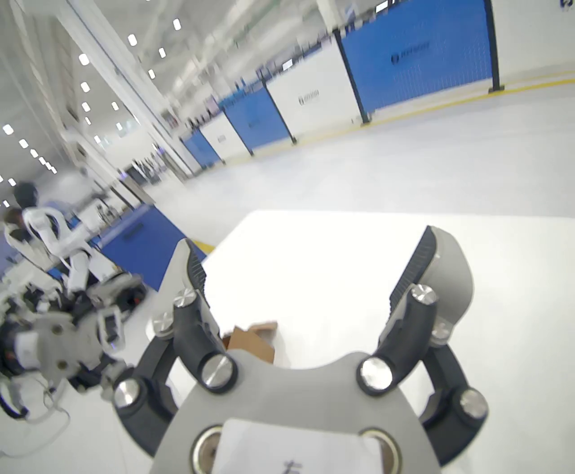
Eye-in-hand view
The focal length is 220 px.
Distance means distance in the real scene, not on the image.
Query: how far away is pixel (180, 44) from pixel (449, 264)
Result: It's about 6.19 meters.
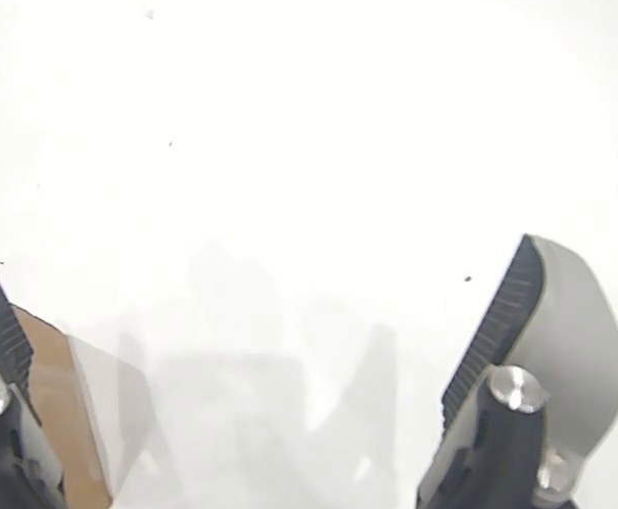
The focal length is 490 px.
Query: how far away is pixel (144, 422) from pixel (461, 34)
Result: It's about 0.29 meters.
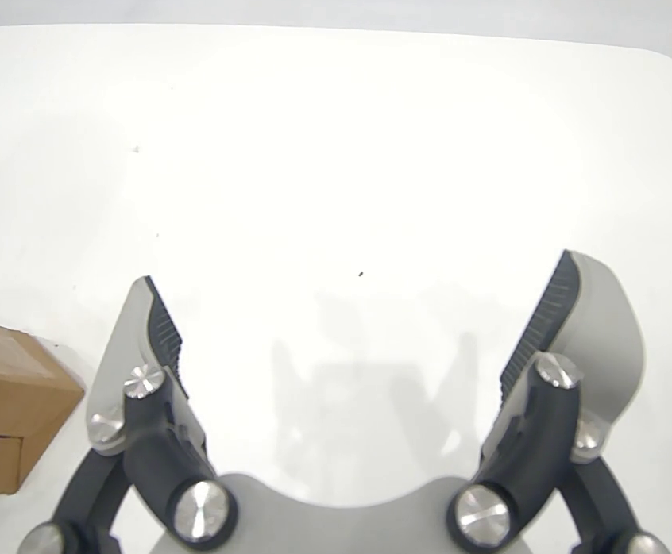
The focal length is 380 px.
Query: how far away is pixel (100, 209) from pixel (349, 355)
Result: It's about 0.26 meters.
